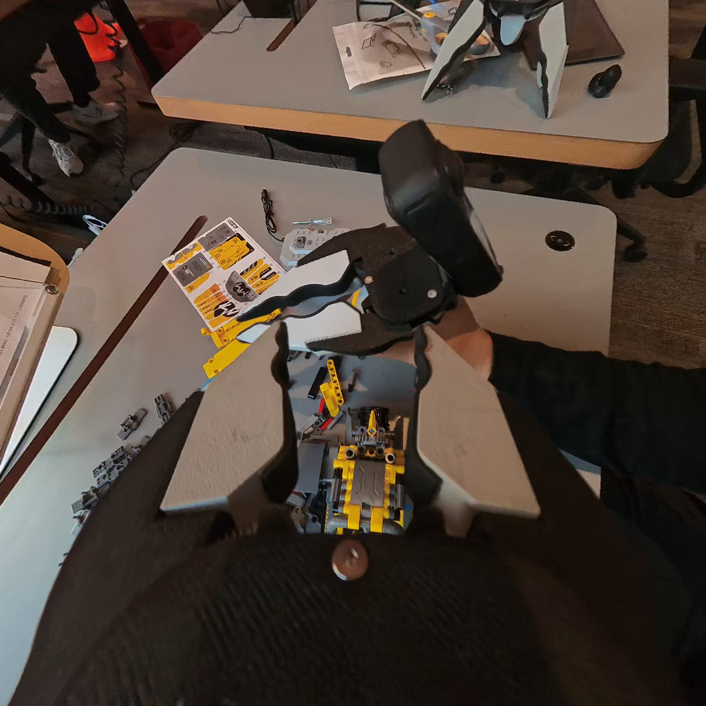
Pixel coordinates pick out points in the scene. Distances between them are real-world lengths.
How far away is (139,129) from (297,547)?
2689mm

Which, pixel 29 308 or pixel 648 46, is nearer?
pixel 29 308

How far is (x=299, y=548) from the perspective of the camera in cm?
5.1

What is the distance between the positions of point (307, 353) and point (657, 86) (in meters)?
0.54

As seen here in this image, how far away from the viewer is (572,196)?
41.26 inches

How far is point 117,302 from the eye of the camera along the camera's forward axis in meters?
0.43

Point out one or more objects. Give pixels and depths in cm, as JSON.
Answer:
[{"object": "grey table", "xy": [535, 236], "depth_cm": 39.6}, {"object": "yellow-and-grey model", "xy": [368, 485], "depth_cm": 21.8}]

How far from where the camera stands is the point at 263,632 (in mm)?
42

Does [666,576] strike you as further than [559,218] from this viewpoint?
No

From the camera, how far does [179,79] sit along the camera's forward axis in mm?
514

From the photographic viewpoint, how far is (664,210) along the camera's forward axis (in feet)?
3.87

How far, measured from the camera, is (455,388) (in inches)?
3.63

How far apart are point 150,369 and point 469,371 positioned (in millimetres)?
411

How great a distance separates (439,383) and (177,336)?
0.40 metres

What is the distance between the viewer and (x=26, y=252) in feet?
1.18

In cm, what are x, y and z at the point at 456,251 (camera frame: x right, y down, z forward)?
(5.2, -5.1, 15.0)

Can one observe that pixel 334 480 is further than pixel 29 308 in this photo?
No

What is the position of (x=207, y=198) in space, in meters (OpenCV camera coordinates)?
(-0.248, -0.263, 0.506)
